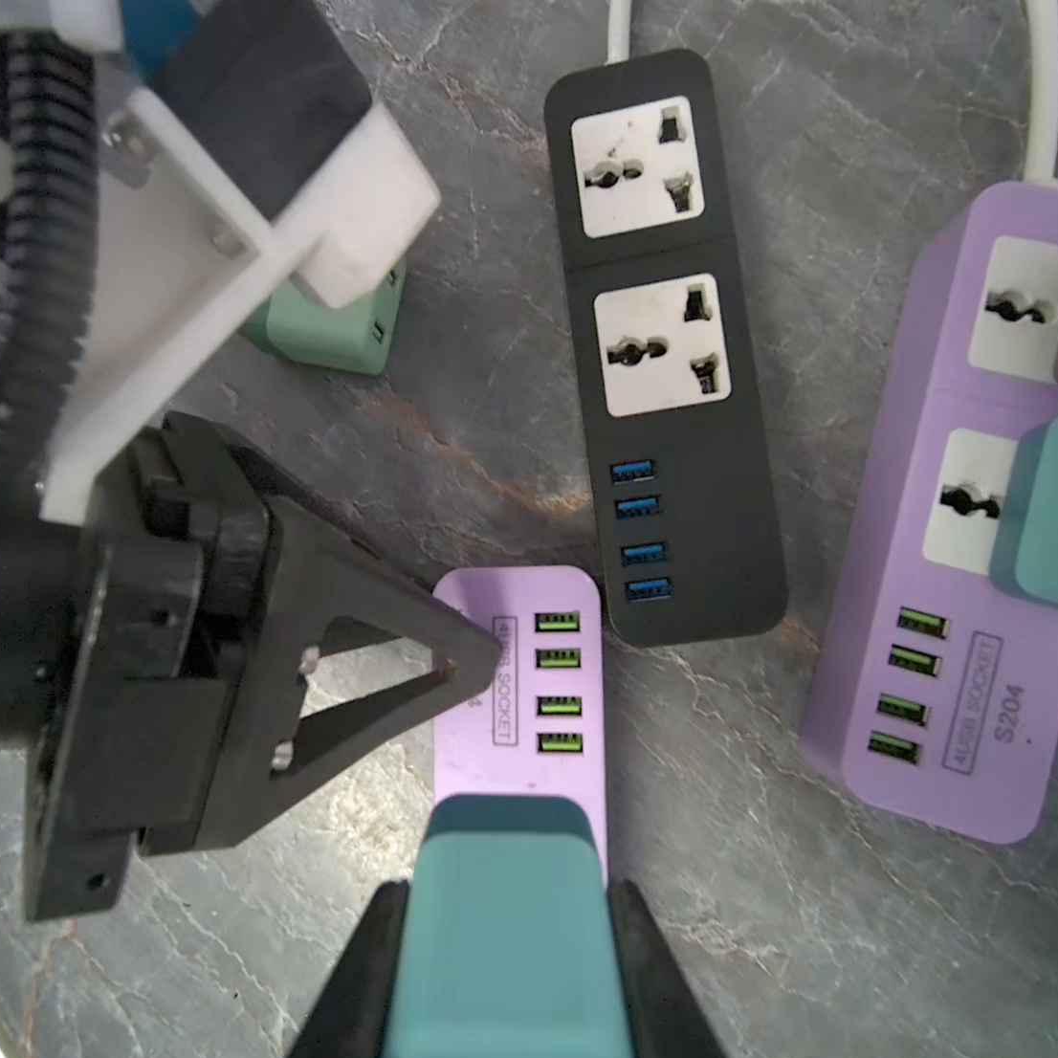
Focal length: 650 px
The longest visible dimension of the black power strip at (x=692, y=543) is 158 millimeters.
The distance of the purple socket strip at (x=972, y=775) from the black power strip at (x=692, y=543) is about 88 millimeters.
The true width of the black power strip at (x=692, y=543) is 48 millimeters.
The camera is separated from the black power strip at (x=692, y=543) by 178 millimeters.
